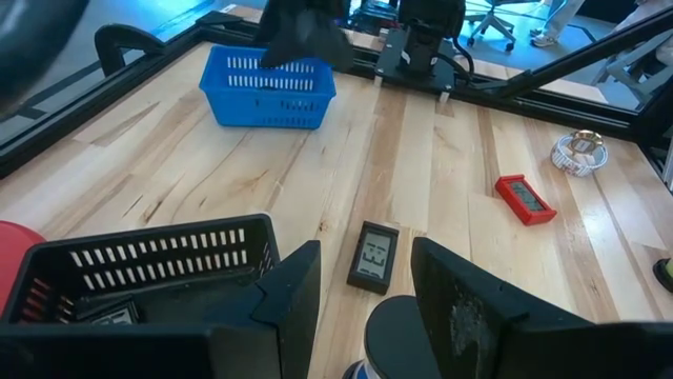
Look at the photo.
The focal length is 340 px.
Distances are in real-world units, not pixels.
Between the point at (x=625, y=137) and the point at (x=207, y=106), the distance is 62.5 cm.
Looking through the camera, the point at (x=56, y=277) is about 22.5 cm away.
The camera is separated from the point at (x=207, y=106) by 44.6 cm.
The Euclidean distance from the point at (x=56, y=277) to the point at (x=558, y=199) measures 49.0 cm.
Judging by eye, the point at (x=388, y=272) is 28.8 cm from the camera.
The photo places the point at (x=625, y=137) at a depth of 52.6 cm.
